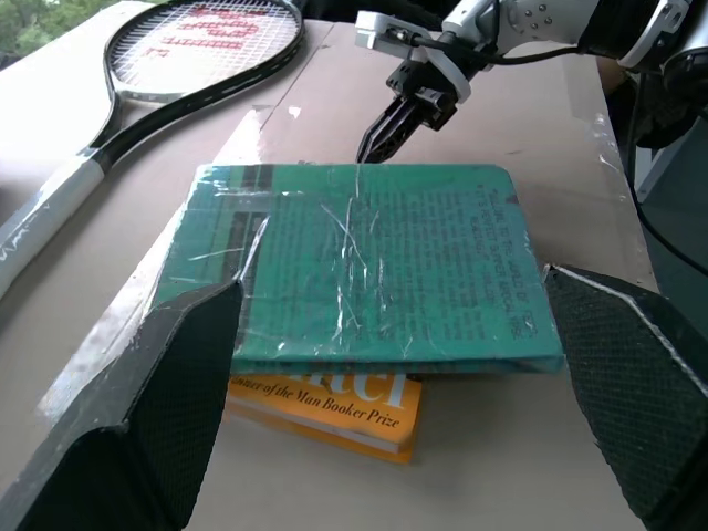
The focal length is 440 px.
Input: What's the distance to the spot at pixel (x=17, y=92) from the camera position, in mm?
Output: 518
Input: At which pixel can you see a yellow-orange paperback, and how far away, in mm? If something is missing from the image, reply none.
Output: (x=331, y=405), 248 mm
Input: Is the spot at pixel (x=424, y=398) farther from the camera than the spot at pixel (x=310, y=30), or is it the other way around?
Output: spot at pixel (x=310, y=30)
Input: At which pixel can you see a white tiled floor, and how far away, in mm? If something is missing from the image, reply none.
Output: none
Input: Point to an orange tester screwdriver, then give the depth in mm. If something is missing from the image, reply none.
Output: none
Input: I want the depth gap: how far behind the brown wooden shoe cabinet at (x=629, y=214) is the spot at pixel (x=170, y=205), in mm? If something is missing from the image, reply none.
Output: none
